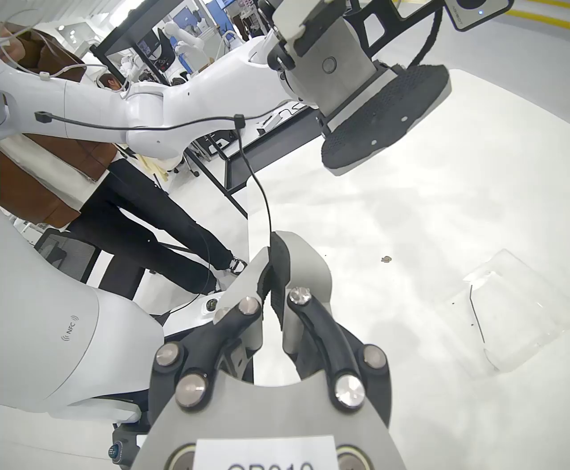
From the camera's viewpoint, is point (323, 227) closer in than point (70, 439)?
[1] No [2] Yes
2
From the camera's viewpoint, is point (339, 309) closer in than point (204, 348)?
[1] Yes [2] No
2
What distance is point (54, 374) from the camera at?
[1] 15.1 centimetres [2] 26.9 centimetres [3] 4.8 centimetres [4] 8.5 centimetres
2
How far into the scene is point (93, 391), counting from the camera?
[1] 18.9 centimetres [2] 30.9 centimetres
2
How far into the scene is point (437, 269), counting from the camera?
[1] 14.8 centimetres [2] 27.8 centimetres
2
